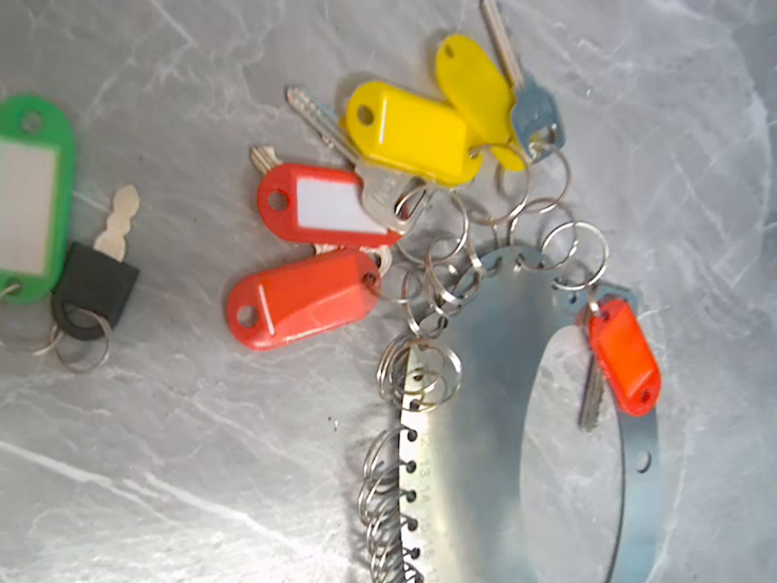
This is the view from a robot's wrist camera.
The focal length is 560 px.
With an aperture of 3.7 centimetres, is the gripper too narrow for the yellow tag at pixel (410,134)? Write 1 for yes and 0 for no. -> 0
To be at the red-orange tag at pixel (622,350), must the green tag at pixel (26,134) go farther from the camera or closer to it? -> farther
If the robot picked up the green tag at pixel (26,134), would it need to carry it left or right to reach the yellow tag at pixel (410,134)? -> right
